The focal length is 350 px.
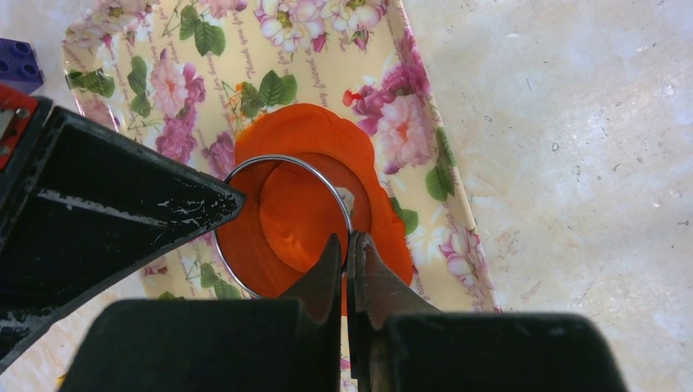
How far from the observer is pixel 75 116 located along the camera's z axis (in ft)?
0.327

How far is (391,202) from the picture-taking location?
169 mm

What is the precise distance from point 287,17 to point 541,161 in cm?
13.5

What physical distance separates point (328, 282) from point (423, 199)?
0.084 m

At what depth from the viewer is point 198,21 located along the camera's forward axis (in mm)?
194

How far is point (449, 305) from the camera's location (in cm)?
16.8

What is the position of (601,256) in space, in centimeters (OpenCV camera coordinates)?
(10.2, 2.5, 14.2)

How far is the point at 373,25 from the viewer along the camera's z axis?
0.159m

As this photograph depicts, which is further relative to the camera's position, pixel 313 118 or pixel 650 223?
pixel 313 118

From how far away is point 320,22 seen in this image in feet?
0.548

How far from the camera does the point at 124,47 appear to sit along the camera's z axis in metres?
0.220

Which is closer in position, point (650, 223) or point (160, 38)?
point (650, 223)

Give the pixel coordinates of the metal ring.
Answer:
[281, 158]

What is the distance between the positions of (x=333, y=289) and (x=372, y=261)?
26 millimetres

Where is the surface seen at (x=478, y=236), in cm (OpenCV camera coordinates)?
(5.7, 1.8, 15.9)

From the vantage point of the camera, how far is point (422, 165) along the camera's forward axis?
161 mm

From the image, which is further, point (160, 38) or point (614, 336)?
point (160, 38)
